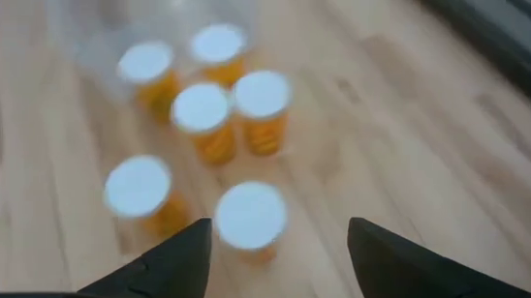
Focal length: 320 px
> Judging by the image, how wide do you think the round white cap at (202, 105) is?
4.4cm
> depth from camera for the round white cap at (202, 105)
24.0cm
